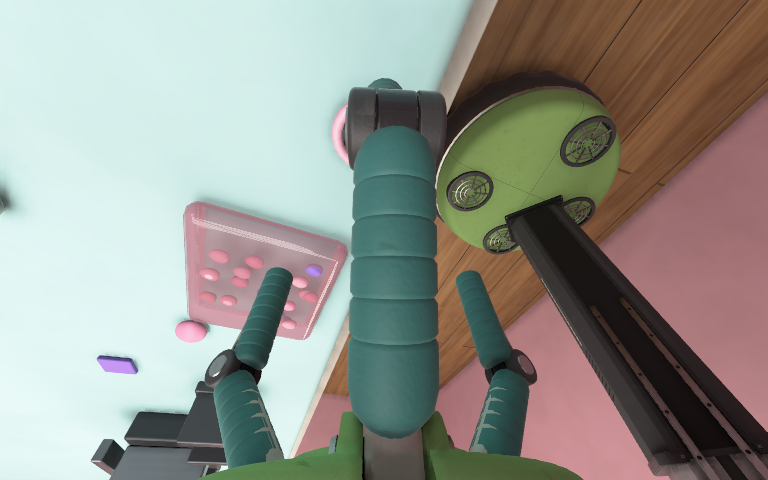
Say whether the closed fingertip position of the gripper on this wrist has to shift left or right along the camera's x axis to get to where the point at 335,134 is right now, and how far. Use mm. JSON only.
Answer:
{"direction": "left", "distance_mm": 34}

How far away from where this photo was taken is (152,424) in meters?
0.563

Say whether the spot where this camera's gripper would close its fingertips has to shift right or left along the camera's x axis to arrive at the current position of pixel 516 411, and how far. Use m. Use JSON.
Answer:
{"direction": "right", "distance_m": 0.048}

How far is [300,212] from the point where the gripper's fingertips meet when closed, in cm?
15.5

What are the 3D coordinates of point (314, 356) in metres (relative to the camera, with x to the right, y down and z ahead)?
(-0.112, 0.187, 0.447)

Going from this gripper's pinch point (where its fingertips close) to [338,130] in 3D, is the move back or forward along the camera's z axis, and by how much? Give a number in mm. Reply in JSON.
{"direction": "forward", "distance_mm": 77}

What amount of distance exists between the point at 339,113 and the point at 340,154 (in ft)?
0.101

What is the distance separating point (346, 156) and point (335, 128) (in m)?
0.023

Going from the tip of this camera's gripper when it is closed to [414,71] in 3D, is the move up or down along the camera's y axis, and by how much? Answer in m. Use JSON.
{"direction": "up", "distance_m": 0.112}

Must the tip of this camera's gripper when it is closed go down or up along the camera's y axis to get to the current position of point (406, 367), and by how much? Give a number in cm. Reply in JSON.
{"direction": "down", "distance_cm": 2.0}

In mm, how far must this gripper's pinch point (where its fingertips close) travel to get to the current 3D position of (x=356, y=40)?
134

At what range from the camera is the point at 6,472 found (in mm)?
874

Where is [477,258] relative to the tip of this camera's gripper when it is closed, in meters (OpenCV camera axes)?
(0.462, 0.094, 1.235)

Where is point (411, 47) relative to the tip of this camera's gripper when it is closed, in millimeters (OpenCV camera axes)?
(21, -123, 51)

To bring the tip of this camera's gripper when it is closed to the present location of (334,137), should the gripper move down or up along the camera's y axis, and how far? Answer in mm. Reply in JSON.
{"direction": "up", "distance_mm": 75}

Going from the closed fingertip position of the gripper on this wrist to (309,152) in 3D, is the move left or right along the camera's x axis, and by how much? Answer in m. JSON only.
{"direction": "left", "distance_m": 0.058}

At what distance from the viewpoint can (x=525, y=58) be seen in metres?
0.822

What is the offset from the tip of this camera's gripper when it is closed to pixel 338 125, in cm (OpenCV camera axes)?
(-3.1, -8.1, 7.4)

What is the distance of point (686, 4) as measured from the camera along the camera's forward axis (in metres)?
0.751
